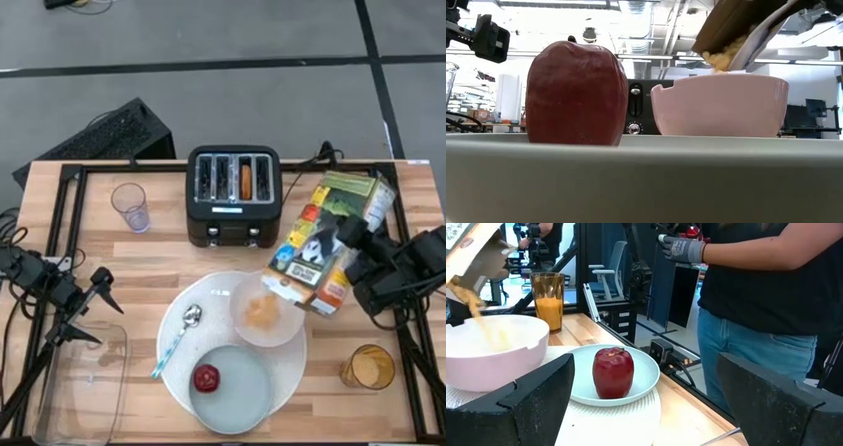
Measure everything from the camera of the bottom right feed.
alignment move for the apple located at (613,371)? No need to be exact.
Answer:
3 cm left, 12 cm down
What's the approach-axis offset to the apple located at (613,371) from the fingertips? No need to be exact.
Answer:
19 cm
